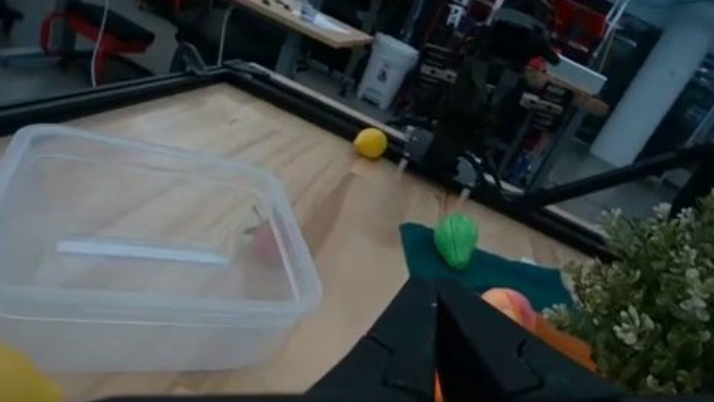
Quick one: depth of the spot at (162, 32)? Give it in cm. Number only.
380

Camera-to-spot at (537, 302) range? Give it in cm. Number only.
53

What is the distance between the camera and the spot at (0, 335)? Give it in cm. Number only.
23

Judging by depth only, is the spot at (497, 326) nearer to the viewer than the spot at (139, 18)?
yes

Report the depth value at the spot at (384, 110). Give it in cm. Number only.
490

